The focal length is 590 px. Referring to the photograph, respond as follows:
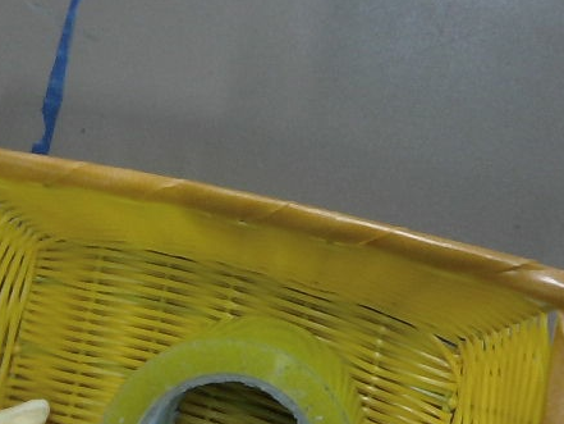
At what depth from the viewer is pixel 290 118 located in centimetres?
30.4

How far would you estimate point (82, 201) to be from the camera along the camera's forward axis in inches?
10.18

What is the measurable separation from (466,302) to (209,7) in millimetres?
199

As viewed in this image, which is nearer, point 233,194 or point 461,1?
point 233,194

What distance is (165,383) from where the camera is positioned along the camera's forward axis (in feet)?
0.798

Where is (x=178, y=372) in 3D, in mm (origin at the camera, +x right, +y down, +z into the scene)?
(-42, 64, 243)

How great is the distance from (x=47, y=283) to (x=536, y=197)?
24.9cm

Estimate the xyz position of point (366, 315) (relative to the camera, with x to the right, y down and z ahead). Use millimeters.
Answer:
(41, 50, 284)

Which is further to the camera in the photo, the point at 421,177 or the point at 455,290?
the point at 421,177

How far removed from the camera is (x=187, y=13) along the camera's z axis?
315 millimetres

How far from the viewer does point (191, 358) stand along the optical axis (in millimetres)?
242

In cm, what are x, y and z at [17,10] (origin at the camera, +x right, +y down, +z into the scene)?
(-14.5, -11.0, 32.9)

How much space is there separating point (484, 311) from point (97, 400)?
191mm

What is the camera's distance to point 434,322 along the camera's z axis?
0.888ft

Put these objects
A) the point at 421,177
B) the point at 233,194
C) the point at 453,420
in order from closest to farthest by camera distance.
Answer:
the point at 233,194 < the point at 453,420 < the point at 421,177

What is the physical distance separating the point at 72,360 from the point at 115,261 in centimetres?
5.3

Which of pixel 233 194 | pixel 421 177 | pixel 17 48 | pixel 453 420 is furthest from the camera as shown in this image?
pixel 17 48

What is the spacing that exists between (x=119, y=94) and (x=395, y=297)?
17.9 centimetres

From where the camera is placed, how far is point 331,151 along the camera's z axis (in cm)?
30.0

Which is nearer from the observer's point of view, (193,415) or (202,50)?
(193,415)

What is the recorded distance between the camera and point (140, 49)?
317 millimetres

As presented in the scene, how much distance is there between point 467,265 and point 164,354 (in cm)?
12.6

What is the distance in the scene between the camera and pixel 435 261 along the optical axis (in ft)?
0.732
